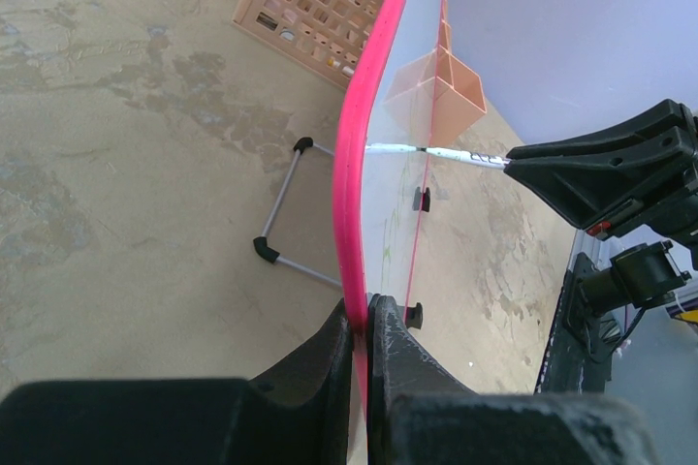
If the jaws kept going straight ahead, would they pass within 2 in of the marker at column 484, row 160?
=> No.
